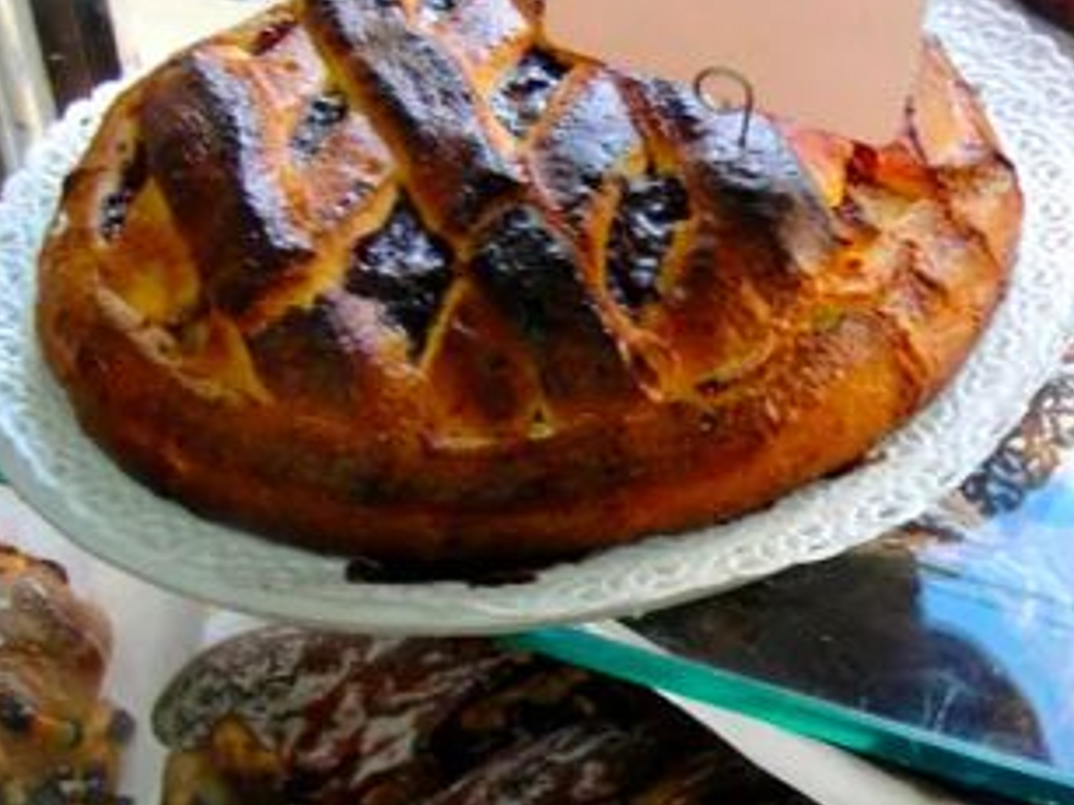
**Question:** How far away does the white lace doily at column 641, row 568 sit from the point where this was shot, in cm? Leave out the unit.
**Answer:** 92.2

**Question:** At what distance from the camera does the burnt crust cake at column 502, row 274 appear, in cm? Leave out the unit.
**Answer:** 93.0

